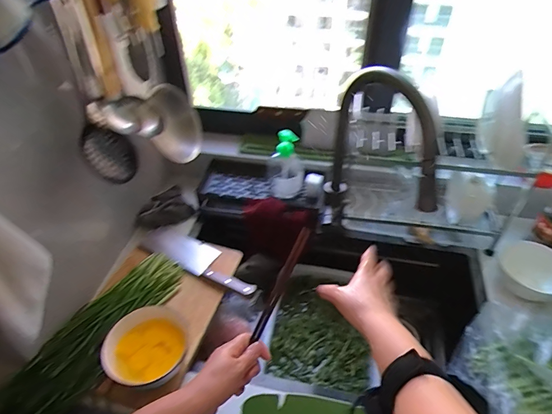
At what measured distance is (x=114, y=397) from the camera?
621 millimetres

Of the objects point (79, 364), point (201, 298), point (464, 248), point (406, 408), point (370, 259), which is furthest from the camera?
point (464, 248)

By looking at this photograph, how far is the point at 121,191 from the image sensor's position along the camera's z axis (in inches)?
35.32

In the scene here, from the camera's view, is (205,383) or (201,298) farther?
(201,298)

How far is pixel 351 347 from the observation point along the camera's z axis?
0.81 meters

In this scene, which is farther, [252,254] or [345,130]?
[252,254]

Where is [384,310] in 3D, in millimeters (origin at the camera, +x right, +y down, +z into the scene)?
(127, 121, 438)

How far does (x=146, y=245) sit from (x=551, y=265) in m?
0.84

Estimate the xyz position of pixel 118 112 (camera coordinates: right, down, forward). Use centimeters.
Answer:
(-27.7, -16.7, 65.8)

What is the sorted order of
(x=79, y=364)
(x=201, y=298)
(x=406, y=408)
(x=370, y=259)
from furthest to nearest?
1. (x=201, y=298)
2. (x=79, y=364)
3. (x=370, y=259)
4. (x=406, y=408)

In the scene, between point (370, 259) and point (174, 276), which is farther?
point (174, 276)

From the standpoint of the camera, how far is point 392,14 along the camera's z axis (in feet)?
2.59

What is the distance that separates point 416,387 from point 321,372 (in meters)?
0.46

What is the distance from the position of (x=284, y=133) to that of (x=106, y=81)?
0.36 meters

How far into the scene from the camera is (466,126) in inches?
30.30

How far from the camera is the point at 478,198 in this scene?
789 mm

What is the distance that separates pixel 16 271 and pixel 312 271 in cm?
62.2

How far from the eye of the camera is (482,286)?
0.83 metres

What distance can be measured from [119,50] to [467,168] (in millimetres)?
676

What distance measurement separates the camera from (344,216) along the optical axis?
84.8 centimetres

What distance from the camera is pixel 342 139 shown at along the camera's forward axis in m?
0.75

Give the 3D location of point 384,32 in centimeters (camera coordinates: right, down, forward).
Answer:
(23.4, -37.8, 80.8)

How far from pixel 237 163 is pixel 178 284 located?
350 millimetres
